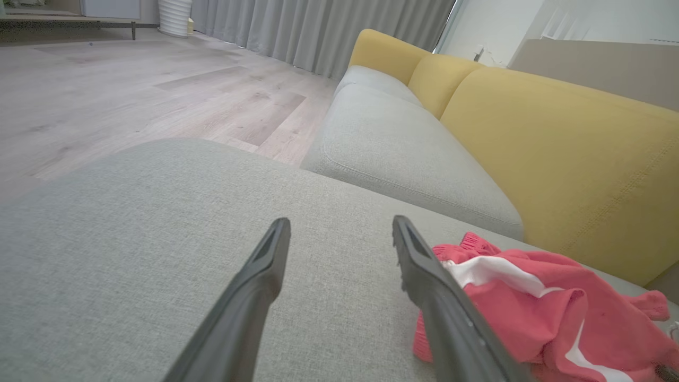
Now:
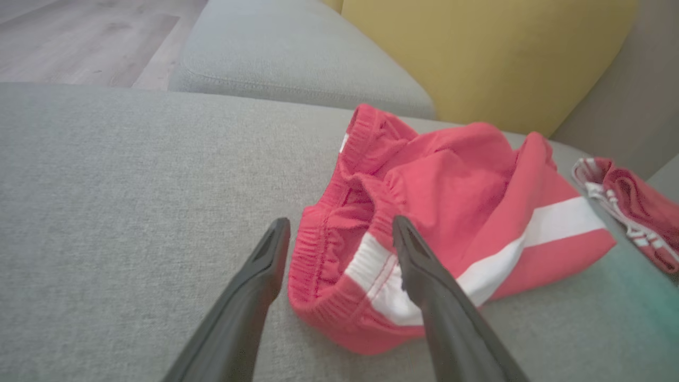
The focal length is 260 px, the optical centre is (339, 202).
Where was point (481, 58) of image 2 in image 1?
[578, 195]
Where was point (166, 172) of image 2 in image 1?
[332, 246]
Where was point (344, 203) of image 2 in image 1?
hidden
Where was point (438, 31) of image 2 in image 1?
[536, 159]
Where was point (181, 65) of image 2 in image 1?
[321, 151]
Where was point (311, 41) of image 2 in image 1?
[419, 148]
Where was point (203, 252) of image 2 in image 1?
[359, 316]
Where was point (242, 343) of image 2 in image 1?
on the gripper
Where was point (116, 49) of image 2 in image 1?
[256, 113]
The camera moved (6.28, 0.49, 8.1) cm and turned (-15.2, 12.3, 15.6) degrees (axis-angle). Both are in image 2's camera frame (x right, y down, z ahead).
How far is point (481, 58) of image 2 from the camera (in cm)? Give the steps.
Same point in image 1: (578, 195)
Lens distortion: too large to triangulate
Estimated depth: about 54.0 cm
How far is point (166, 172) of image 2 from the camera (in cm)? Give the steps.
Same point in image 1: (332, 246)
Lens distortion: small
Without the rotation = (332, 246) rotated by (15.2, -12.3, -15.6) degrees = (279, 185)
Shift in x = 279 - 166 = 113 px
Pixels from centre = 279 - 339 = -60 px
Depth = (focal length * move right - pixels from centre * move ahead) / shift = (260 * 6.28 - (-60) * 8.1) / 113 = (1632.8 - (-486)) / 113 = 2118.8 / 113 = 18.8 cm
